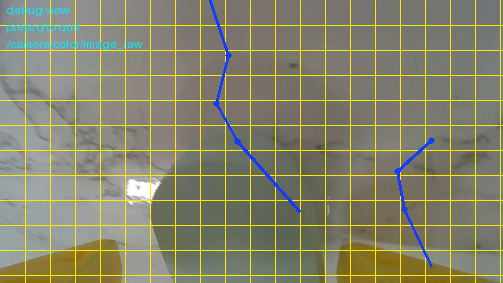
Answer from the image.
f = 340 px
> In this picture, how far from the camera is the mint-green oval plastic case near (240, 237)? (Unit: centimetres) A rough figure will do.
8 centimetres
